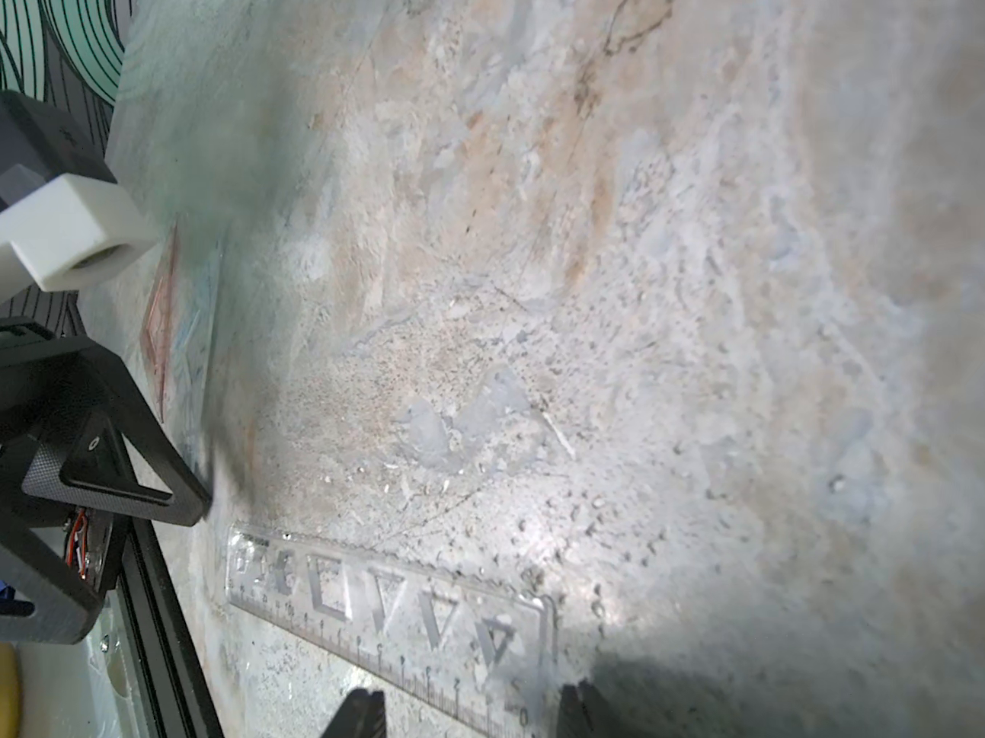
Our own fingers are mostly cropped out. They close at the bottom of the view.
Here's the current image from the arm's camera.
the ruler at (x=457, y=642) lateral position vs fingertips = 2 mm left
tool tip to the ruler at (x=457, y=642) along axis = 22 mm
